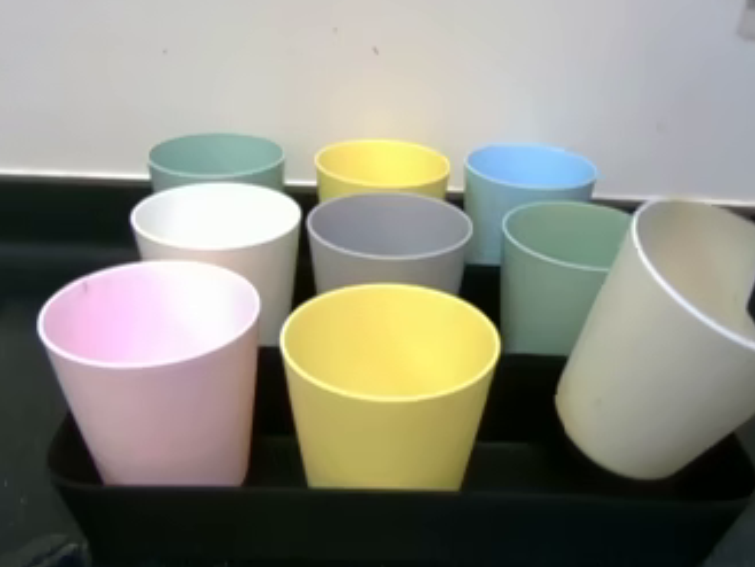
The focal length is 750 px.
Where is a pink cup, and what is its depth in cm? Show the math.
Position in the image: (145, 324)
Edges: (148, 262), (148, 483)
Size in the image = 483 − 262 = 221 px
Actual size ≈ 8.2 cm
Depth = focal length × actual size ÷ size in the image = 750 × 8.2 ÷ 221 = 27.8 cm
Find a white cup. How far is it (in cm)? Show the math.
Position in the image: (675, 368)
Edges: (611, 274), (744, 419)
Size in the image = √((744 − 611)² + (419 − 274)²) = 197 px
Actual size ≈ 6.6 cm
Depth = focal length × actual size ÷ size in the image = 750 × 6.6 ÷ 197 = 25.1 cm
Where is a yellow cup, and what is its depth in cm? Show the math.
Position in the image: (388, 345)
Edges: (386, 488), (391, 286)
Size in the image = √((391 − 386)² + (488 − 286)²) = 202 px
Actual size ≈ 7.7 cm
Depth = focal length × actual size ÷ size in the image = 750 × 7.7 ÷ 202 = 28.6 cm
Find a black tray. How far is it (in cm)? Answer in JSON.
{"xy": [542, 513], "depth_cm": 26.0}
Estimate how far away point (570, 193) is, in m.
0.386
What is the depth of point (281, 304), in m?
0.347
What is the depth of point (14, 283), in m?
0.449
